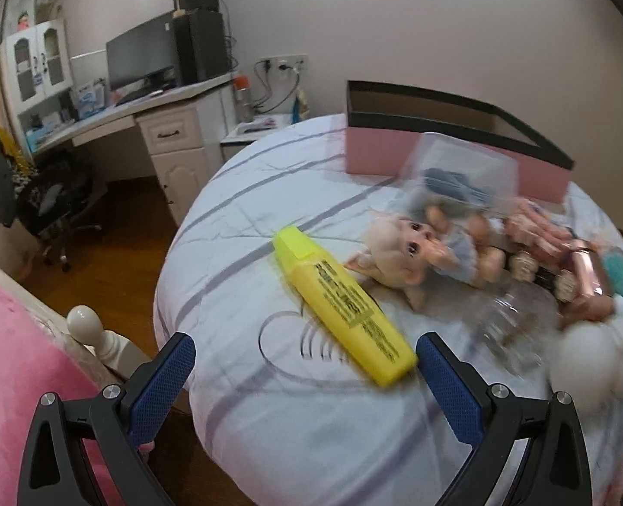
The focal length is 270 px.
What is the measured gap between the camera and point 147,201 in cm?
158.8

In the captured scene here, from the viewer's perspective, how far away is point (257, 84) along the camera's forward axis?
1199mm

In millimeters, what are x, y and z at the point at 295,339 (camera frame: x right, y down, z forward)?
(-7, 40, 118)

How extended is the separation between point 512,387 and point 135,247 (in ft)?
5.204

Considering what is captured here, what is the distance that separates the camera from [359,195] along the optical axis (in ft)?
0.677

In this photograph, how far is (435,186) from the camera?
0.123 metres

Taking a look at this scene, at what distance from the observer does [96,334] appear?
318 millimetres

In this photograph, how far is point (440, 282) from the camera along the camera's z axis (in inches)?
5.49

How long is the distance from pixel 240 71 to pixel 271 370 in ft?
4.985

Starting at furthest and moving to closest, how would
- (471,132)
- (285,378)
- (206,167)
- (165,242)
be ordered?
(165,242), (206,167), (471,132), (285,378)

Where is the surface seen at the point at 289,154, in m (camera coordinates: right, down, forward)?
(-0.023, -0.103, 0.266)

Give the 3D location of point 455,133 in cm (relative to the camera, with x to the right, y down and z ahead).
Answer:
(13.1, -10.8, 19.9)

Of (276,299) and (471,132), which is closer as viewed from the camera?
(276,299)

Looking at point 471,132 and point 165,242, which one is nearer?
point 471,132

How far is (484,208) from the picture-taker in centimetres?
11.7

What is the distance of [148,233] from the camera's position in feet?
4.379

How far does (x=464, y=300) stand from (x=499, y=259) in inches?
1.23

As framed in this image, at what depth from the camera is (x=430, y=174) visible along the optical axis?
0.123 metres

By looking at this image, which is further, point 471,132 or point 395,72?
point 395,72

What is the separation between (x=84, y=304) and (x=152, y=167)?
1.152 metres

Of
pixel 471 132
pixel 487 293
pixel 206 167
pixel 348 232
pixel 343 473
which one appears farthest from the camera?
pixel 206 167

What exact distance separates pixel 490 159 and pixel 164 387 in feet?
0.586

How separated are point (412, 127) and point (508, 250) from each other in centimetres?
13.8
